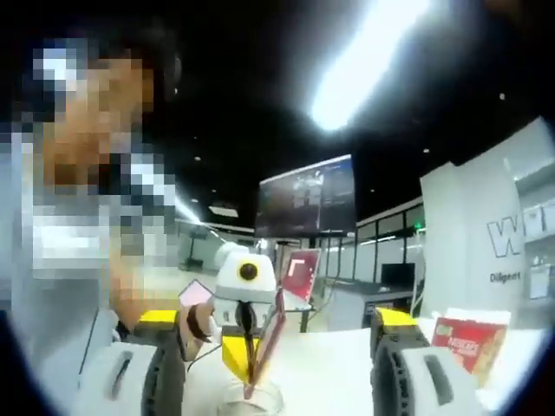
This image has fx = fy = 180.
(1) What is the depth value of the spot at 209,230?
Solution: About 4523 millimeters
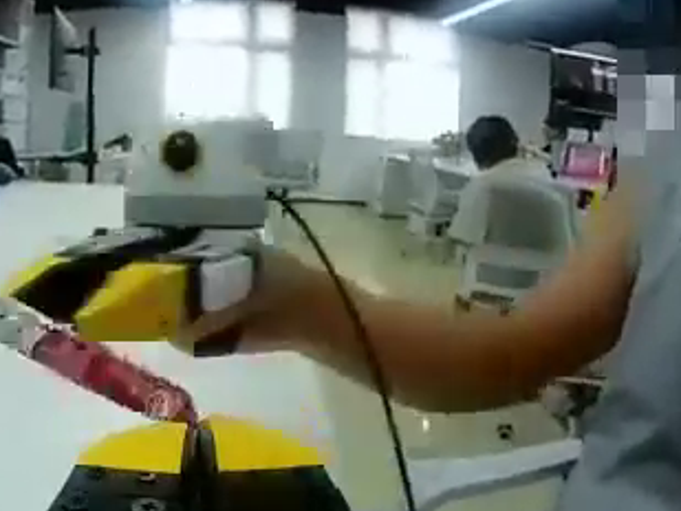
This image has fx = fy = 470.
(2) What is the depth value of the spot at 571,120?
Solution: About 2626 millimeters
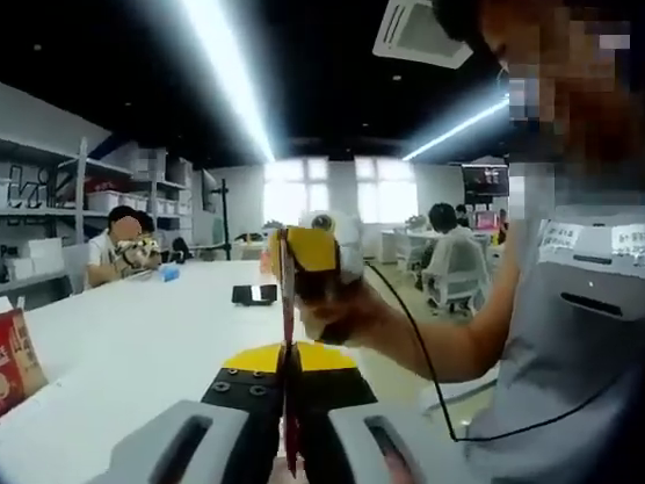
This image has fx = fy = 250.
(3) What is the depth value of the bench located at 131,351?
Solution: About 415 millimeters
